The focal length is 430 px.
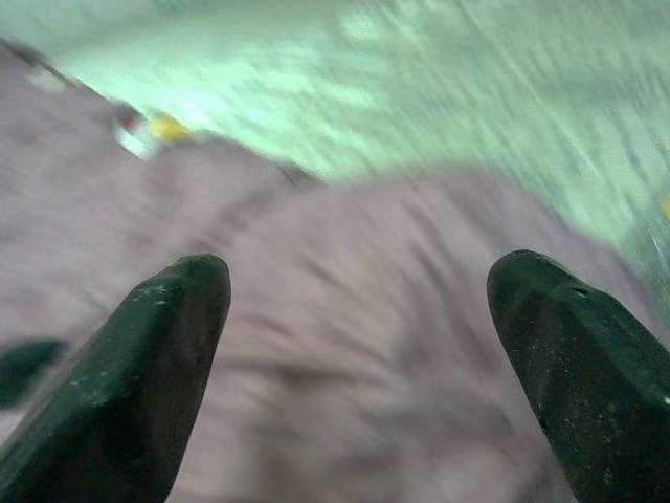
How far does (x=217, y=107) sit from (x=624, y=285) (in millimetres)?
408

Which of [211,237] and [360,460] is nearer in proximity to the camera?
[360,460]

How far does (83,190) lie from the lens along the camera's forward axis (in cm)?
28.6

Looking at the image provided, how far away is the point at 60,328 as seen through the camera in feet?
0.59

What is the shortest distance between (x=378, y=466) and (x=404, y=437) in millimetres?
11

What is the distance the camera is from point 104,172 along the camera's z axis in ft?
0.99

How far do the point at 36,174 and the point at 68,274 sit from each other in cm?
17.9

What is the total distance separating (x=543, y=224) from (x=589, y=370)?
122mm

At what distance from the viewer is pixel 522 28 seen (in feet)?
1.34

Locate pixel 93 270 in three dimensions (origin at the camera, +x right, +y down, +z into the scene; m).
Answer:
(-0.120, 0.009, 0.207)

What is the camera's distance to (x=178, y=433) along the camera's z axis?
0.07 m

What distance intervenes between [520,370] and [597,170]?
17.5 cm

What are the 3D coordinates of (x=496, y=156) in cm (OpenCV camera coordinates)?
(9.3, -5.6, 25.0)

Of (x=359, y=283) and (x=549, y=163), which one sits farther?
(x=549, y=163)

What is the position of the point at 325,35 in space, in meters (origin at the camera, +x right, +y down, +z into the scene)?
(-0.018, -0.298, 0.581)

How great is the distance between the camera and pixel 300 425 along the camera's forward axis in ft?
0.43

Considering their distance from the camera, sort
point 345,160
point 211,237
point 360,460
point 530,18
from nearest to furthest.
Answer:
point 360,460
point 211,237
point 345,160
point 530,18

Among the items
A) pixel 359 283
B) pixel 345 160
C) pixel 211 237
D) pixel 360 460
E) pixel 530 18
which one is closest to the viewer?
pixel 360 460

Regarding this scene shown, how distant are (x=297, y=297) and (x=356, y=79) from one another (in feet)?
1.04

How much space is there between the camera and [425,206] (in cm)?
17.7

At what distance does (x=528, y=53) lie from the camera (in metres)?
0.36

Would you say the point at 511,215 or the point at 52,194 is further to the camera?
the point at 52,194

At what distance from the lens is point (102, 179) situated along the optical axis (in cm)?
29.2
